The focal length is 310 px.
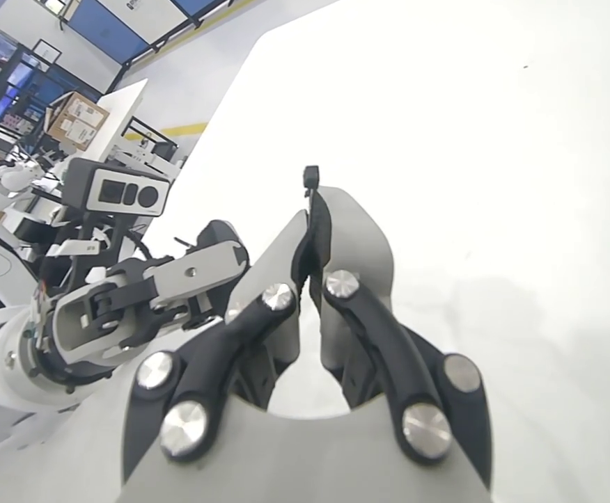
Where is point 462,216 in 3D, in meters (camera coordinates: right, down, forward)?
(0.130, -0.030, 0.243)

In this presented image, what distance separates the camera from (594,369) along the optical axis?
0.167 m

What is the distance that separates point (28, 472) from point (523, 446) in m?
2.694

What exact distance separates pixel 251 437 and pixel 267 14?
2945 mm

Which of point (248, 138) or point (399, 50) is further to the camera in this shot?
point (248, 138)

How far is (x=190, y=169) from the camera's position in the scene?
0.581m

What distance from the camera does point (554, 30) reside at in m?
0.233

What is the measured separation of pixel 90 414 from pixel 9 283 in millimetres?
897

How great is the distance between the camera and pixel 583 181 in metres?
0.193

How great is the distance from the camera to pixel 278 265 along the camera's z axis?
0.101 meters

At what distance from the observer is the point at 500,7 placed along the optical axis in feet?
0.906

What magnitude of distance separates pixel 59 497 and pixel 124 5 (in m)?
4.319

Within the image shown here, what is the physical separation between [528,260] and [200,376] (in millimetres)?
220

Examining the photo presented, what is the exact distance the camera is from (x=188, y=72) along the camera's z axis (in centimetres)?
288.9

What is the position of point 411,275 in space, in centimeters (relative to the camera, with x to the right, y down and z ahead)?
(9.0, 1.8, 25.7)

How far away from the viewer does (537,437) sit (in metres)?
0.176

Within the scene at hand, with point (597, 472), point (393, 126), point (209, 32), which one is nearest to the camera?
point (597, 472)

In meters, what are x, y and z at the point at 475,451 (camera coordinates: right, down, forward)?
(0.034, 0.038, 0.064)

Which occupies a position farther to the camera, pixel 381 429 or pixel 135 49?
pixel 135 49

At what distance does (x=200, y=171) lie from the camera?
0.555 metres

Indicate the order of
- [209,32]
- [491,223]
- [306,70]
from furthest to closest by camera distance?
[209,32]
[306,70]
[491,223]

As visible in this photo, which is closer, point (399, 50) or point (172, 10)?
point (399, 50)

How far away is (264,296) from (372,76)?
1.226 ft
